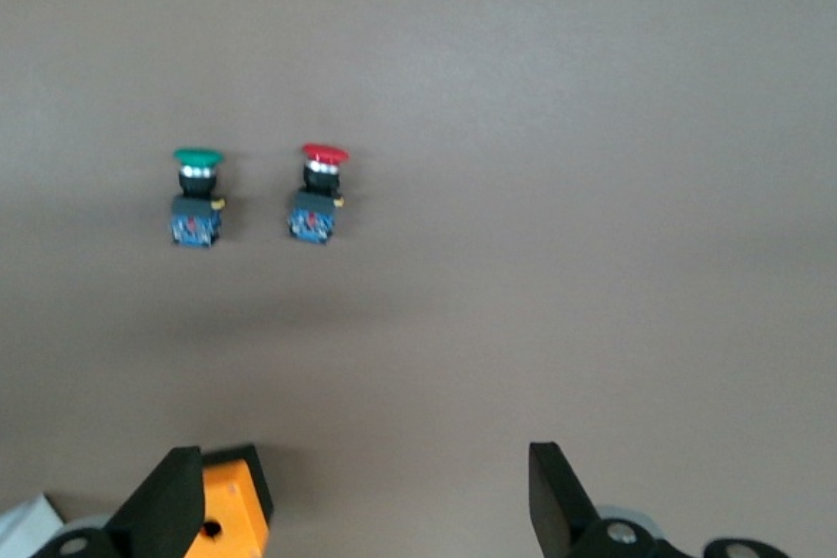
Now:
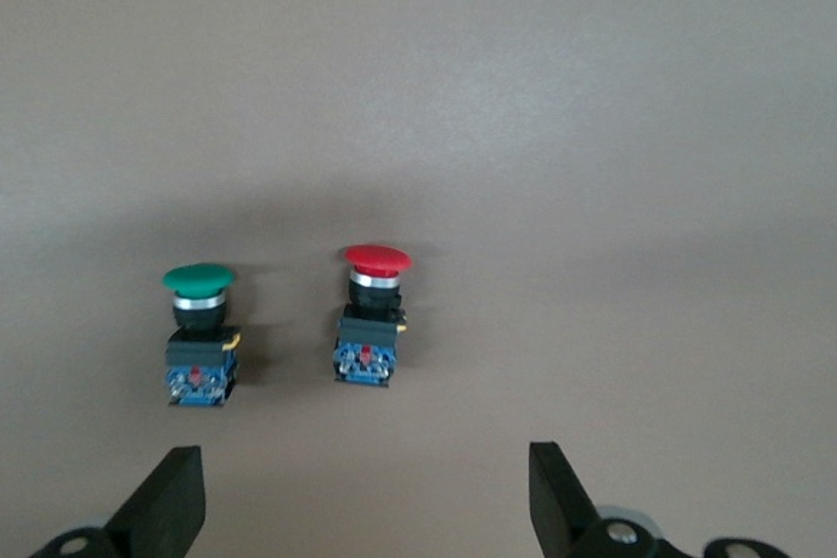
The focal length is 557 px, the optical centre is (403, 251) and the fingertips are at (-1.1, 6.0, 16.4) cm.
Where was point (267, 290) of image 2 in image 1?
[246, 171]
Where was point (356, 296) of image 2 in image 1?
[307, 177]
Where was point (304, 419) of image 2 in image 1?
[266, 266]
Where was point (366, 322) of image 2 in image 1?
[313, 196]
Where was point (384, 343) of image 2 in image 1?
[325, 212]
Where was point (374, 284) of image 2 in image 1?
[321, 170]
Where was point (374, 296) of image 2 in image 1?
[320, 178]
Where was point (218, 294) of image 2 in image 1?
[211, 169]
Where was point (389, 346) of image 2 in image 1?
[328, 215]
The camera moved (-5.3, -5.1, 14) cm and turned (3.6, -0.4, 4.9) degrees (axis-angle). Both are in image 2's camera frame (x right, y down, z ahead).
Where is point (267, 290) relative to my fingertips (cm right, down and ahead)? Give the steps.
Match in image 1: (246, 171)
Lens distortion: small
Corrected for the turn = (246, 171) rotated by (-3.6, 0.4, -4.9) degrees = (246, 220)
Parallax in y = 220 - 290 = -70 px
Pixels from centre = 220 - 251 = -31 px
Depth = (focal length * move down - pixels from centre * move ahead) / parallax = (557 * (-5.1) - (-31) * 14) / (-70) = (-2840.7 - (-434)) / (-70) = -2406.7 / (-70) = 34.4 cm
Right of the camera = (x - centre x) * depth / focal length = (267 - 403) * 34.4 / 557 = -8.4 cm
Down from the camera = (y - centre y) * depth / focal length = (290 - 251) * 34.4 / 557 = 2.4 cm
Offset = (right, down, depth) - fingertips = (-8.4, 2.4, 34.4) - (-1.1, 6.0, 16.4) = (-7.3, -3.6, 18.0) cm
Between the fingers? no
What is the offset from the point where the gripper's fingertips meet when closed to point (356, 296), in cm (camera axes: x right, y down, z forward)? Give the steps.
Match in image 1: (307, 177)
Lens distortion: small
Corrected for the turn = (307, 177) rotated by (-3.6, 0.4, -4.9) degrees = (307, 221)
Parallax in y = 221 - 296 = -75 px
Pixels from centre = 221 - 251 = -30 px
Depth = (focal length * move down - pixels from centre * move ahead) / parallax = (557 * (-5.1) - (-30) * 14) / (-75) = (-2840.7 - (-420)) / (-75) = -2420.7 / (-75) = 32.3 cm
Right of the camera = (x - centre x) * depth / focal length = (356 - 403) * 32.3 / 557 = -2.7 cm
Down from the camera = (y - centre y) * depth / focal length = (296 - 251) * 32.3 / 557 = 2.6 cm
Offset = (right, down, depth) - fingertips = (-2.7, 2.6, 32.3) - (-1.1, 6.0, 16.4) = (-1.6, -3.4, 15.9) cm
Between the fingers? no
